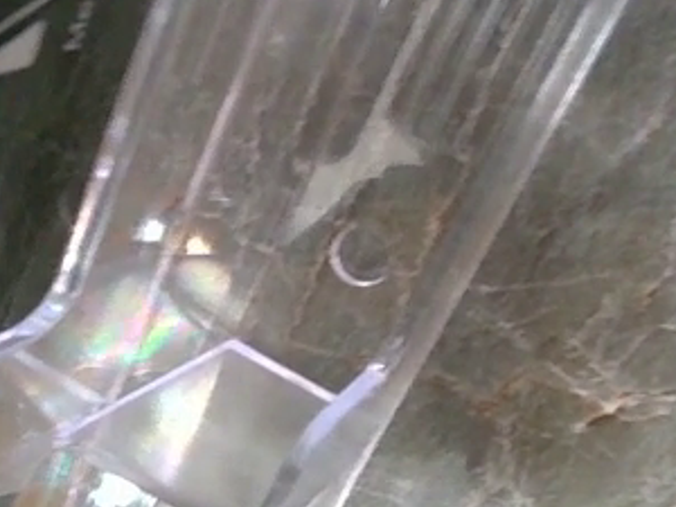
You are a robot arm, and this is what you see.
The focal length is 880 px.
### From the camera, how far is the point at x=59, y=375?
Approximately 0.108m

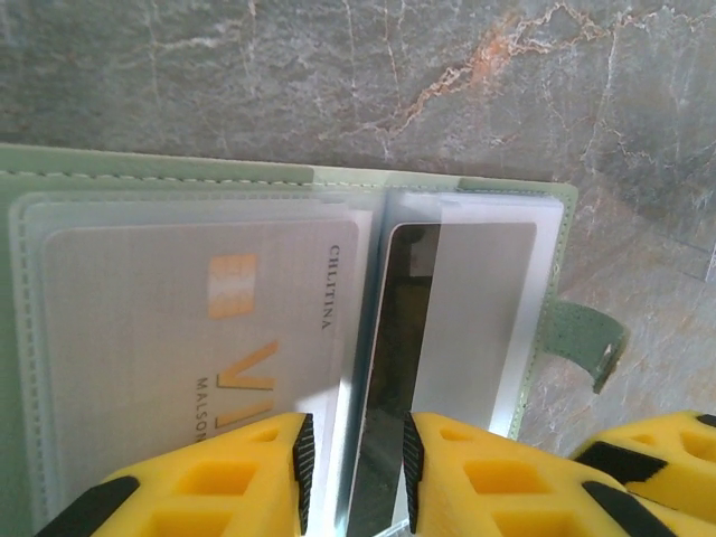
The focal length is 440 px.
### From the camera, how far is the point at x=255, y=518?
Approximately 0.054m

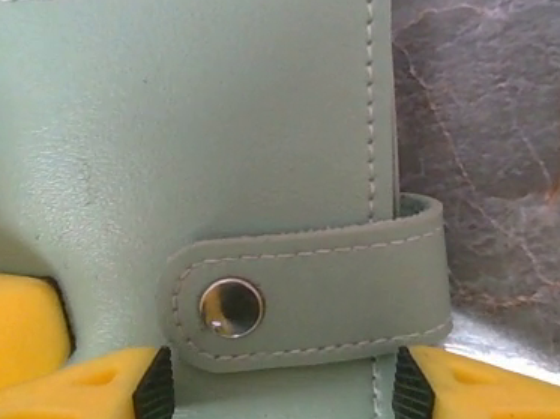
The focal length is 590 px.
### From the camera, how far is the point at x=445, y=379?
Approximately 0.080m

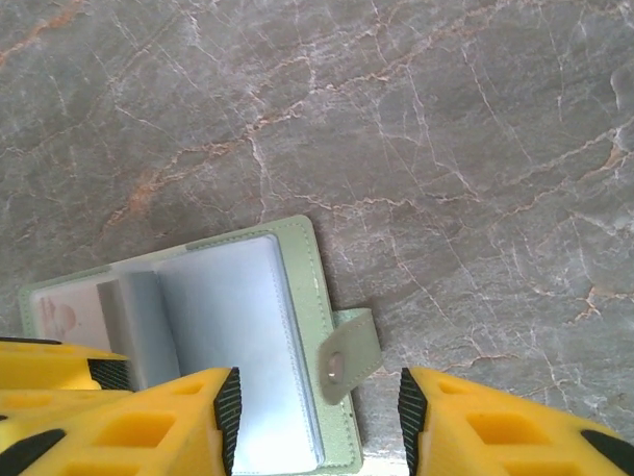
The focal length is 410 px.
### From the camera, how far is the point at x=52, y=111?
Approximately 0.203m

